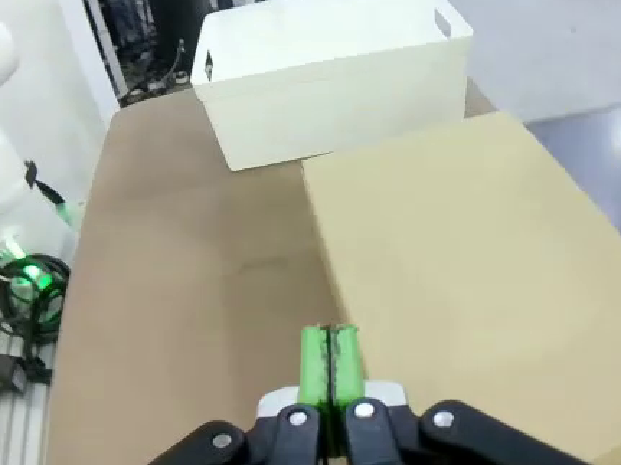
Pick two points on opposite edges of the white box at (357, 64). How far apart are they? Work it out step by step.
Physical size ≈ 33.6 cm
Edge pixels: (199, 97), (470, 42)
Apparent size = √((470 − 199)² + (97 − 42)²) = 277 px
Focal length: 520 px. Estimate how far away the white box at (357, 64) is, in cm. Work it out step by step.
Depth = focal length × physical size / apparent size = 520 × 33.6 / 277 = 63.1 cm
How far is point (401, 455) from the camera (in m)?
0.094
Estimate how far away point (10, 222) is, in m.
0.727
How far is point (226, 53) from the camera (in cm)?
77.7
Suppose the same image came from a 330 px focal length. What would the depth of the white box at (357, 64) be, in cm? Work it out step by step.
Depth = focal length × physical size / apparent size = 330 × 33.6 / 277 = 40.0 cm
